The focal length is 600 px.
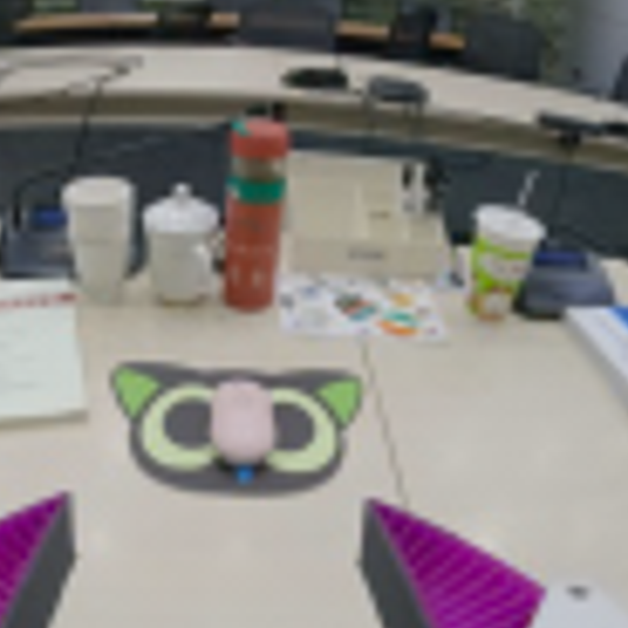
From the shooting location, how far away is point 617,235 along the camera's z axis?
2413 millimetres

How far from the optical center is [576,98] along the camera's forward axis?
2361 mm

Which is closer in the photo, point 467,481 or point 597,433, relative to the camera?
point 467,481

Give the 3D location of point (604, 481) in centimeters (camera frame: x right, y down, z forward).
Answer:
(30.2, 17.0, 54.1)

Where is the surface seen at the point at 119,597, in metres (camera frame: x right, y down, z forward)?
(-0.133, 0.208, 0.382)

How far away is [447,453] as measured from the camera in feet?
1.829

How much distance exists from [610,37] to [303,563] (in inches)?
169.18

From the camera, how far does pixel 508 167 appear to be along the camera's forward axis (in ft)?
7.070

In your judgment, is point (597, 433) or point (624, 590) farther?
point (597, 433)

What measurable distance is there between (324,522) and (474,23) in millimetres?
3298

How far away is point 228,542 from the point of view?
44.1 centimetres

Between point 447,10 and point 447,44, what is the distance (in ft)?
4.894

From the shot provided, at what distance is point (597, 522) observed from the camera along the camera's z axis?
19.51 inches

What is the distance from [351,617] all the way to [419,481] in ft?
0.516

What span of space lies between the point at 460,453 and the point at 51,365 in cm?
41.8

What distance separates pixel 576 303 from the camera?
78.8 cm

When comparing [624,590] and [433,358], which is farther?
[433,358]

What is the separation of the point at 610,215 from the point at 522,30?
1.433 metres

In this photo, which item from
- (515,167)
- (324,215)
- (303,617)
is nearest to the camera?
(303,617)

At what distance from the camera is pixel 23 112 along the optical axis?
162.3cm

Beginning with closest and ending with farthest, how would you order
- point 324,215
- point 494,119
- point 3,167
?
point 324,215, point 494,119, point 3,167

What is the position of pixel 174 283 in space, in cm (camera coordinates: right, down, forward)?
(-16.3, -3.6, 68.6)

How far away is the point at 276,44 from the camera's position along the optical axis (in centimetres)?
269.2
